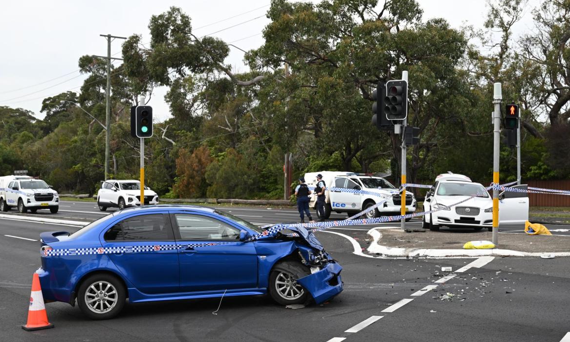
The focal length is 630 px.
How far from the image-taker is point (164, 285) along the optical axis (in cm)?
830

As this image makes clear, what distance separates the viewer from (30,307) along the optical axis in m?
7.84

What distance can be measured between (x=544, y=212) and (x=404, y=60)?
398 inches

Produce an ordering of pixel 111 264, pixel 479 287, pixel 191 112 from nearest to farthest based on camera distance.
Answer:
pixel 111 264, pixel 479 287, pixel 191 112

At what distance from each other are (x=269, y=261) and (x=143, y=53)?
3418 cm

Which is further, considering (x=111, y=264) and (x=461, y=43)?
(x=461, y=43)

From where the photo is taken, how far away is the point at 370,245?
15150 millimetres

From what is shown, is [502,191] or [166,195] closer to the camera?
[502,191]

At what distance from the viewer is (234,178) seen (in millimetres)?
50421

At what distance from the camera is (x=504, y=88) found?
103ft

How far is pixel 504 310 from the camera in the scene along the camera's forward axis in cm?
824

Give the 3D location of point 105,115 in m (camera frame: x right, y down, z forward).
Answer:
(-22.59, -7.04, 79.24)

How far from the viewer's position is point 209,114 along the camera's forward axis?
6246cm

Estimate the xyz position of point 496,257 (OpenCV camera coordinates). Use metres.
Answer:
(4.28, 1.76, 12.71)

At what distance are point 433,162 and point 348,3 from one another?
14.6 m

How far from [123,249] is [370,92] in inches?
1056

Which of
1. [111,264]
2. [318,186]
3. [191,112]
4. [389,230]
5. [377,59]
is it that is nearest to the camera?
[111,264]

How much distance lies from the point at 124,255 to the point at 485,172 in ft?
112

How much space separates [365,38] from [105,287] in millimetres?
22886

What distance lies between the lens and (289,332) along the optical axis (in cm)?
731

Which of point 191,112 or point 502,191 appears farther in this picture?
point 191,112

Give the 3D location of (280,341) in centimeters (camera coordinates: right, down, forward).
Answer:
(-5, 188, 695)

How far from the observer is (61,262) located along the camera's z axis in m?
8.06
